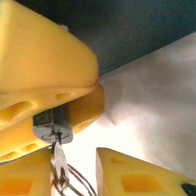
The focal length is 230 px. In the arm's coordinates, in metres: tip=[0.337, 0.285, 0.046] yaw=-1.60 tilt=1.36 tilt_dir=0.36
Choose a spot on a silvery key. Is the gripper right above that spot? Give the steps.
Silvery key: at (59, 161)
Going straight down, the gripper lands at: (77, 159)
Error right in the image ≈ 0.002 m
Error up in the image ≈ -0.003 m
Image right, in the arm's axes = (cos(yaw), sin(yaw)) = (cos(-1.60), sin(-1.60)) = (-0.029, -1.000)
Image up, in the arm's axes = (-sin(yaw), cos(yaw)) = (1.000, -0.029)
Move = error right · image right + error up · image up = 0.002 · (-0.029, -1.000) + (-0.003) · (1.000, -0.029) = (-0.003, -0.002) m
Goal = tip + move = (0.337, 0.285) + (-0.003, -0.002) = (0.334, 0.283) m
Distance to move = √((-0.003)² + (-0.002)²) = 0.004 m
Lined up (within 0.02 m)? 0.004 < 0.02, so yes
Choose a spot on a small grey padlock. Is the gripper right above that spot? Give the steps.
Small grey padlock: at (53, 129)
Going straight down, the gripper lands at: (77, 159)
Error right in the image ≈ 0.003 m
Error up in the image ≈ 0.009 m
Image right, in the arm's axes = (cos(yaw), sin(yaw)) = (cos(-1.60), sin(-1.60)) = (-0.029, -1.000)
Image up, in the arm's axes = (-sin(yaw), cos(yaw)) = (1.000, -0.029)
Move = error right · image right + error up · image up = 0.003 · (-0.029, -1.000) + 0.009 · (1.000, -0.029) = (0.009, -0.003) m
Goal = tip + move = (0.337, 0.285) + (0.009, -0.003) = (0.346, 0.282) m
Distance to move = √(0.009² + (-0.003)²) = 0.009 m
Lined up (within 0.02 m)? 0.009 < 0.02, so yes
